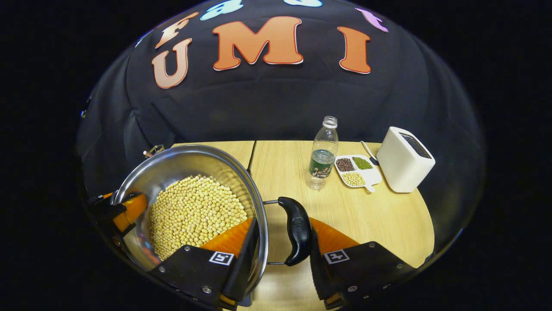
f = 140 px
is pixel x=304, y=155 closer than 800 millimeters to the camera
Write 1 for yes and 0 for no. 1
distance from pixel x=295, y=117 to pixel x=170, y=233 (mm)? 567
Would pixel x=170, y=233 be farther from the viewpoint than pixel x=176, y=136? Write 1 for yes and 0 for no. 0
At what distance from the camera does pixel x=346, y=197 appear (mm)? 329
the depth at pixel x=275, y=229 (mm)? 287
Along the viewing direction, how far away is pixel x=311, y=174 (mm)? 327
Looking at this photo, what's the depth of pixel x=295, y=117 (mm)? 526
